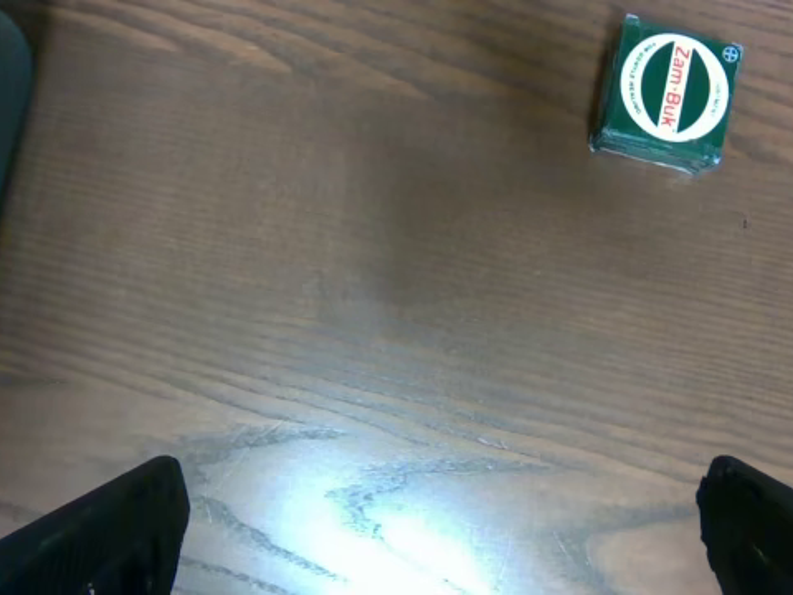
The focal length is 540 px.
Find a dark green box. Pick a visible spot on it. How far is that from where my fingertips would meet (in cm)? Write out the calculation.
Where the fingertips would meet: at (434, 488), depth ≈ 9.5 cm
Dark green box: at (671, 68), depth ≈ 26.8 cm
Ahead = object depth − fingertip depth = 26.8 − 9.5 = 17.3 cm
Right of the fingertips ≈ 11.8 cm
Down from the fingertips ≈ -14.9 cm
Straight-line distance = √(ahead² + right² + down²) = √(17.3² + 11.8² + (-14.9)²) = 25.7 cm
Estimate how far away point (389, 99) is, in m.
0.289
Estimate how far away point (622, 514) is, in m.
0.277
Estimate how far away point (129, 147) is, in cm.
28.3
